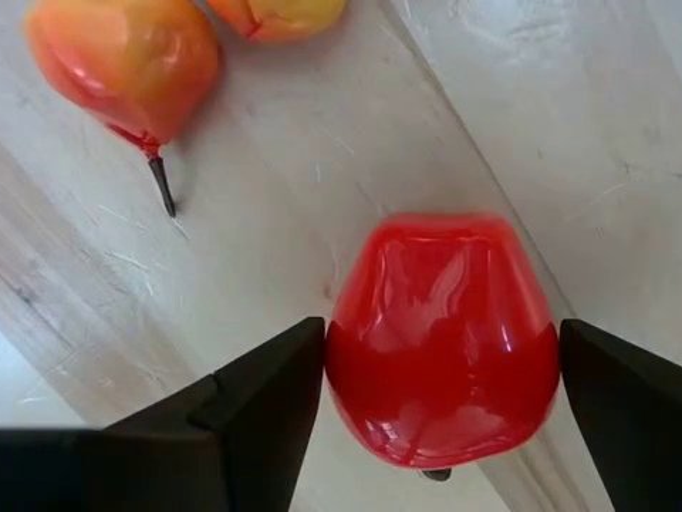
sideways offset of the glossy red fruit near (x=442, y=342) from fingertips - 0.2 centimeters to the left
